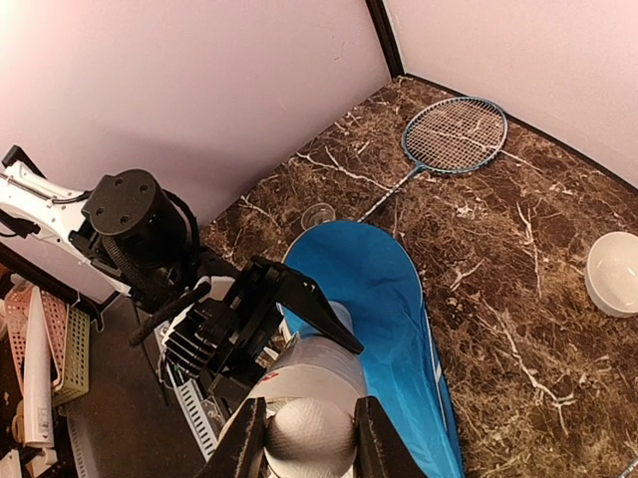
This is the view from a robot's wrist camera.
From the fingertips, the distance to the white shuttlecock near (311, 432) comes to 0.012 meters.
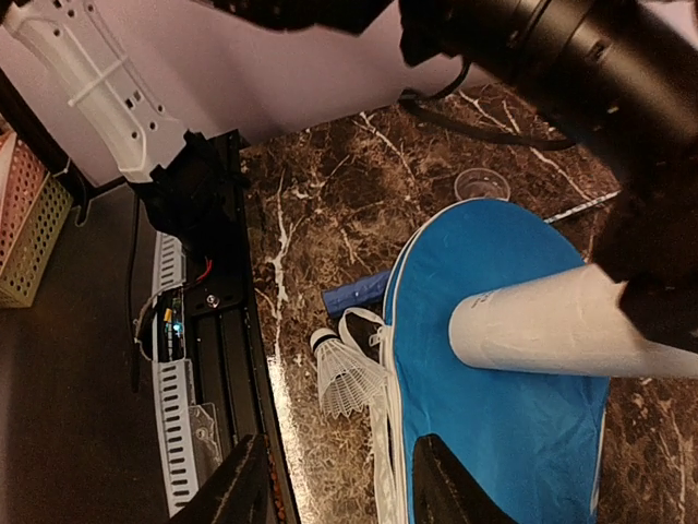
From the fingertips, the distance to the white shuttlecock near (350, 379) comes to 0.214 meters.
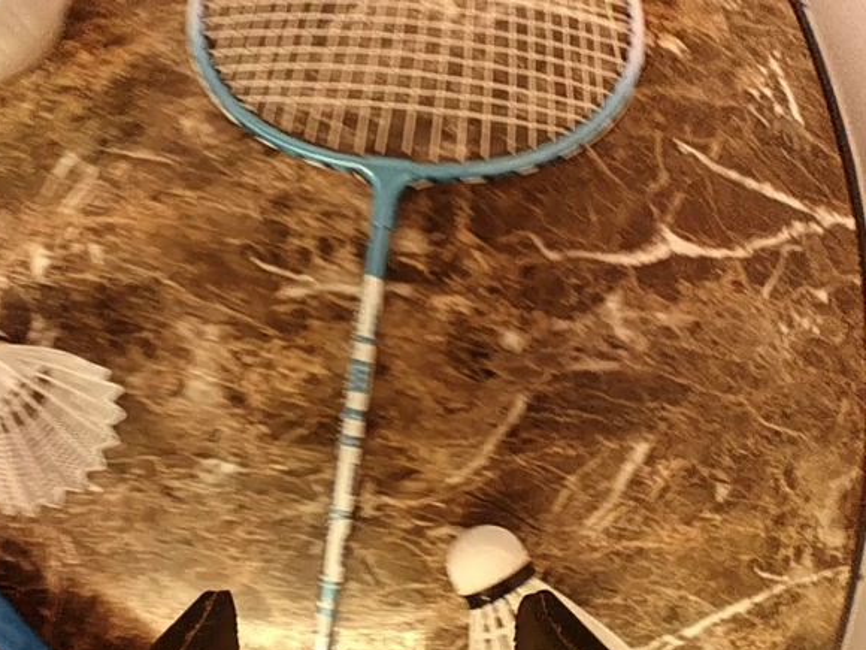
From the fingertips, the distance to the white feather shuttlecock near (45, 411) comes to 0.168 meters.
